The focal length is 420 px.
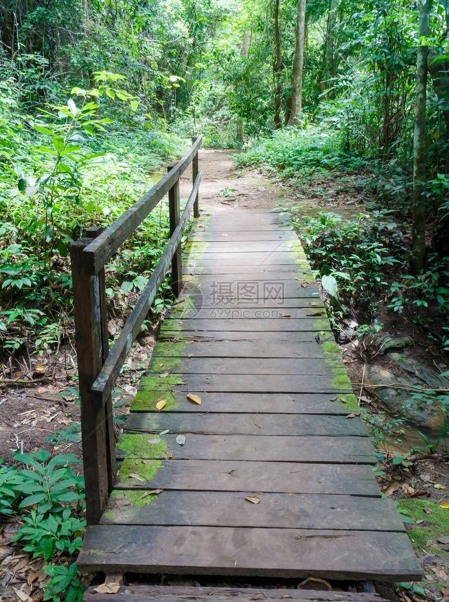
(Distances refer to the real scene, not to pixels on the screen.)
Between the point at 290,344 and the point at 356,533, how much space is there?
1766 mm

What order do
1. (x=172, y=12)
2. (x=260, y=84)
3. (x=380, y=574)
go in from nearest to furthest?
(x=380, y=574) < (x=260, y=84) < (x=172, y=12)

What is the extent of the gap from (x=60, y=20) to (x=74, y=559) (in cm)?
1277

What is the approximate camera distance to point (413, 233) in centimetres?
552

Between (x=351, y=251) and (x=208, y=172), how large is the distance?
7.13 metres

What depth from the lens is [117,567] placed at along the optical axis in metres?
1.88

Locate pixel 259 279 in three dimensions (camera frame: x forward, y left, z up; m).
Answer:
(4.62, -0.38, 0.24)

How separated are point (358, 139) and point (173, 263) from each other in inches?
256

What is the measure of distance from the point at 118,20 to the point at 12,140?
6322 mm

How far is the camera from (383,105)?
782cm

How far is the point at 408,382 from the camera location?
16.3 ft

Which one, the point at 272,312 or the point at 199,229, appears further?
the point at 199,229

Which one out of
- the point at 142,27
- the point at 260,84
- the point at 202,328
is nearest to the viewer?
the point at 202,328

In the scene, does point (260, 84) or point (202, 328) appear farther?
point (260, 84)

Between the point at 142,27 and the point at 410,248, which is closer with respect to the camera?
the point at 410,248

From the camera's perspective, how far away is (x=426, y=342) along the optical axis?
17.6ft

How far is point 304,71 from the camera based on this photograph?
1727cm

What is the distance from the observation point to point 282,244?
5539 mm

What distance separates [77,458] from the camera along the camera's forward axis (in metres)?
2.46

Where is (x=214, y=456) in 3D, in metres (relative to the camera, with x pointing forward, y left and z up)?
(2.48, 0.06, -0.91)

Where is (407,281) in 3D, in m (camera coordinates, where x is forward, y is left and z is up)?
(5.60, -2.42, 0.25)

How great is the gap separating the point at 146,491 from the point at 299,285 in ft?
9.47

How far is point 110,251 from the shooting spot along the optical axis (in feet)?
6.81
